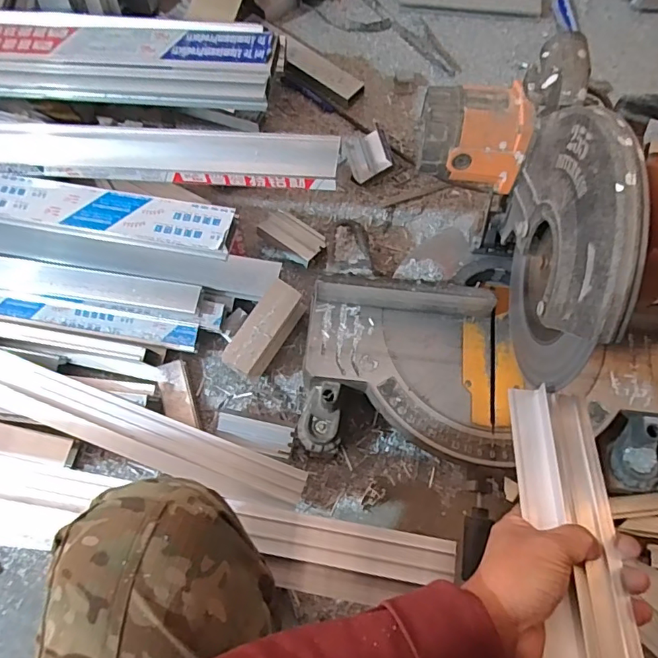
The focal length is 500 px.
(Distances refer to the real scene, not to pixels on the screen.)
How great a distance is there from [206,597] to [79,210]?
0.51 meters

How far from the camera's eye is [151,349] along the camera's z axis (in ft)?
2.55

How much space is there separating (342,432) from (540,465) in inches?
13.88

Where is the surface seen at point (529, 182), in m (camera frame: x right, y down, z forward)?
(0.213, -0.156, 0.536)

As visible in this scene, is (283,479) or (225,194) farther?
(225,194)

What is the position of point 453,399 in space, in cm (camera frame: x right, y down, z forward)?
(15.9, 9.0, 64.3)

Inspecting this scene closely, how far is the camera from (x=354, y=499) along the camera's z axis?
0.73m

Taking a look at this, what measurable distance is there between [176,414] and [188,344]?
10.7cm

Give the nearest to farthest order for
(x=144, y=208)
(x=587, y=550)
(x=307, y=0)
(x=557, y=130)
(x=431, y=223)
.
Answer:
(x=587, y=550)
(x=557, y=130)
(x=144, y=208)
(x=431, y=223)
(x=307, y=0)

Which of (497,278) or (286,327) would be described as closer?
(497,278)

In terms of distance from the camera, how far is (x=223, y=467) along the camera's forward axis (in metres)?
0.71

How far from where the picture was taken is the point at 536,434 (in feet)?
1.44

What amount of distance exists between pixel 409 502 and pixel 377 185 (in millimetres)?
533

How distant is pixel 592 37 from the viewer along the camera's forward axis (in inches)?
39.63

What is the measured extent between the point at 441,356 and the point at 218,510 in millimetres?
397

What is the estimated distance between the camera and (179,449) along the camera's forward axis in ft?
2.35

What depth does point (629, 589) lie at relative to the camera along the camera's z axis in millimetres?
360

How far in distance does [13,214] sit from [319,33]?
691mm

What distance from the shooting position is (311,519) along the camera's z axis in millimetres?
561

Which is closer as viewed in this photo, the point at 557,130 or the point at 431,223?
the point at 557,130

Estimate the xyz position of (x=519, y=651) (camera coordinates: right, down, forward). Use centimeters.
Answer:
(12.5, 21.2, 33.1)

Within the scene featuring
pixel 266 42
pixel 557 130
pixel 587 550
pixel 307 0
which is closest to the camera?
pixel 587 550

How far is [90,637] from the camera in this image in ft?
0.99
